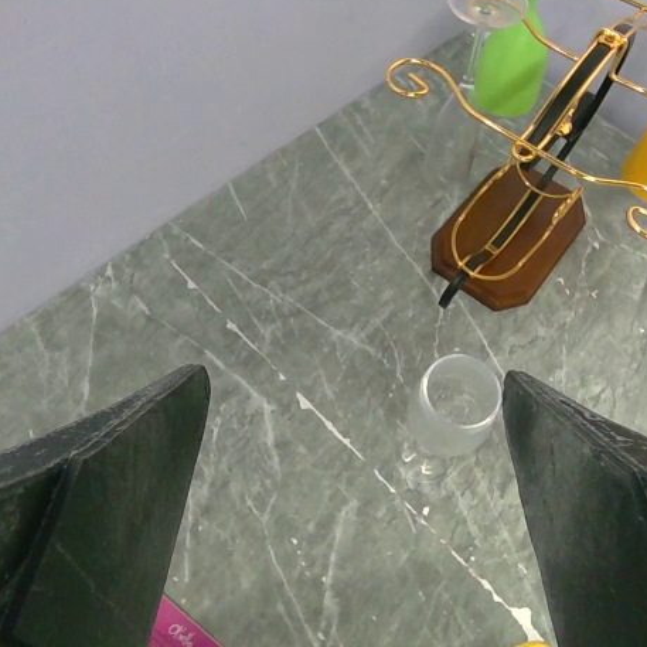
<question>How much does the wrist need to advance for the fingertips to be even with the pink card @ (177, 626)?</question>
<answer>~0.6in</answer>
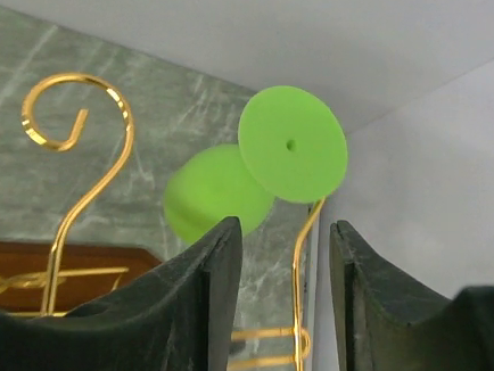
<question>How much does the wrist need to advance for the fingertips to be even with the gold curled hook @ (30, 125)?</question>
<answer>~2.2in</answer>
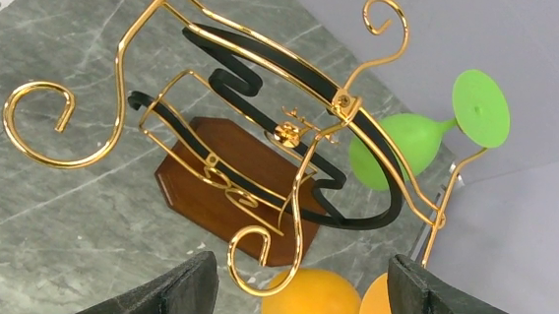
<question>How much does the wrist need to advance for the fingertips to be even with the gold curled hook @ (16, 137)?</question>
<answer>~2.4in</answer>
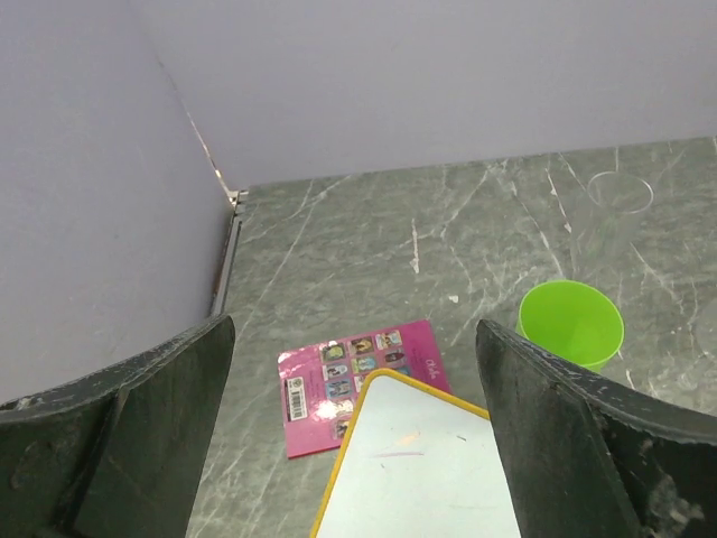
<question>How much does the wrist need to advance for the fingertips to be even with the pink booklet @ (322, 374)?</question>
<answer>~6.7in</answer>
